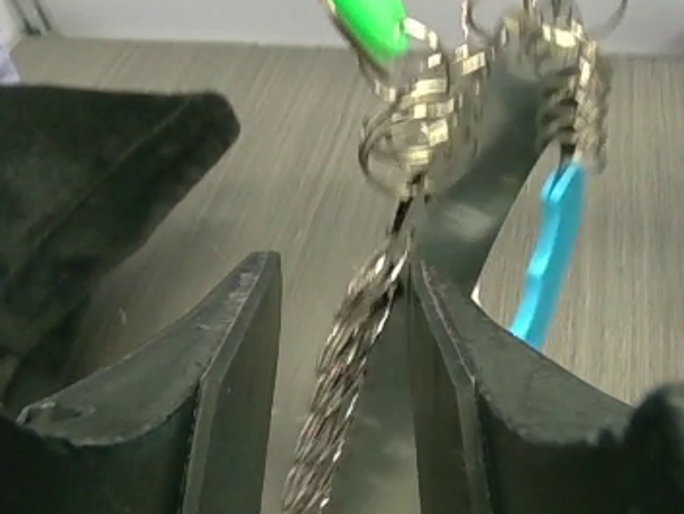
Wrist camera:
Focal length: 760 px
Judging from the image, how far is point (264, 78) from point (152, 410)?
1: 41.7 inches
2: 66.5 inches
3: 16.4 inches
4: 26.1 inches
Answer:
4
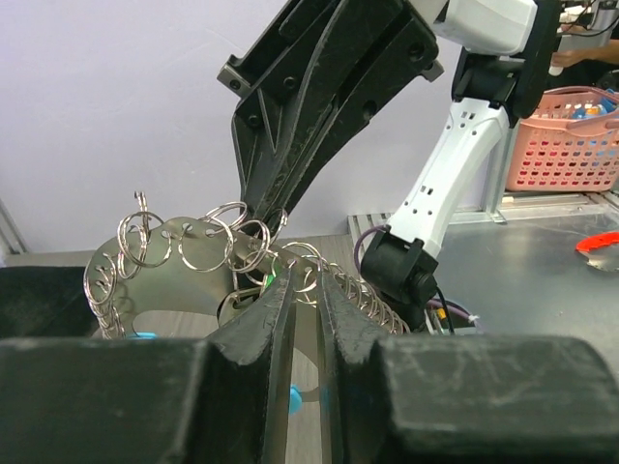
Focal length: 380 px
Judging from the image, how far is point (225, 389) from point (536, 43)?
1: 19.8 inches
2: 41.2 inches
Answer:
1
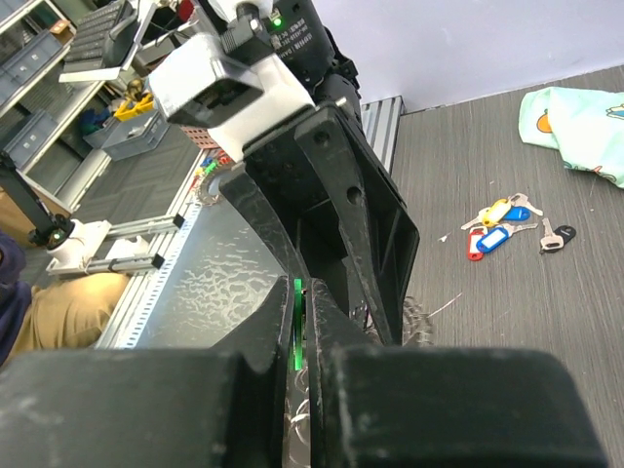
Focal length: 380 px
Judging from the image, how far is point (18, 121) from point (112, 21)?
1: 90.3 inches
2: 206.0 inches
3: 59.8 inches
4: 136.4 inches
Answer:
4
